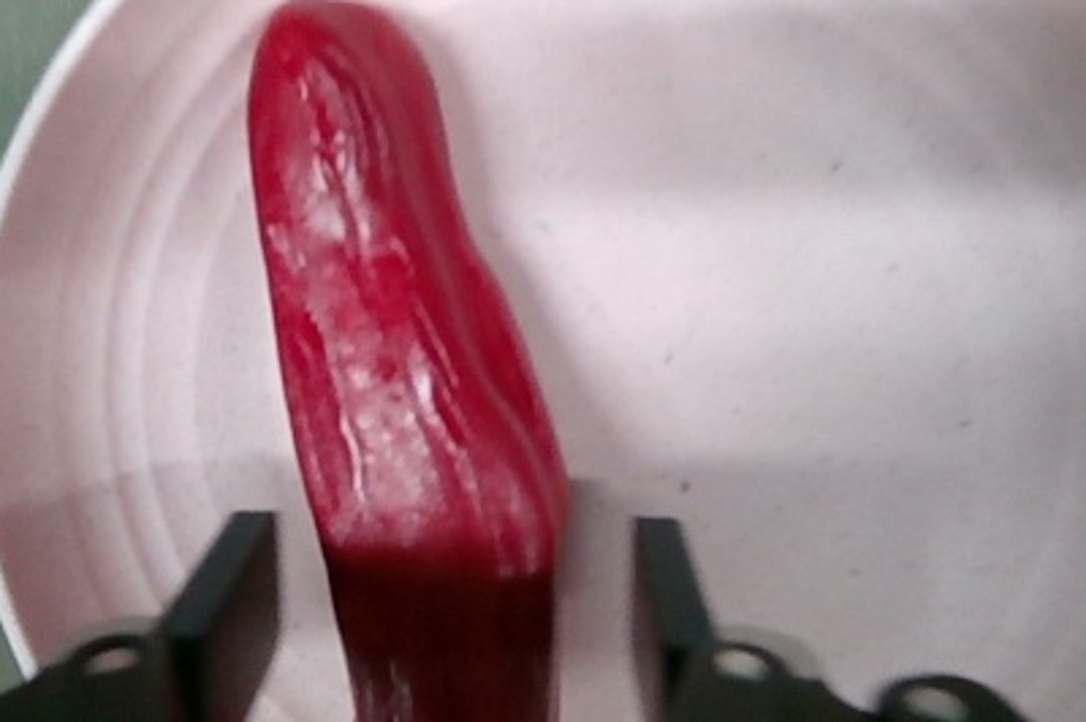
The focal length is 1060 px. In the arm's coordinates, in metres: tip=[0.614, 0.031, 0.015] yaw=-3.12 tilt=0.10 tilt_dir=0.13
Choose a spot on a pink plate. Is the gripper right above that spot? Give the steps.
Pink plate: at (946, 229)
Spot straight below the gripper: (452, 610)
Offset right in the image: about 0.075 m
Offset up in the image: about 0.058 m
Image right, in the arm's axes = (cos(yaw), sin(yaw)) = (cos(-3.12), sin(-3.12)) = (-1.000, -0.022)
Image up, in the arm's axes = (-sin(yaw), cos(yaw)) = (0.022, -1.000)
Move = offset right * image right + offset up * image up = 0.075 * (-1.000, -0.022) + 0.058 * (0.022, -1.000) = (-0.074, -0.060) m
New position = tip + move = (0.614, 0.031) + (-0.074, -0.060) = (0.540, -0.029) m
Length of the move = sqrt((-0.074)^2 + (-0.060)^2) = 0.095 m
Lined up (within 0.02 m)? 0.095 >= 0.02, so no
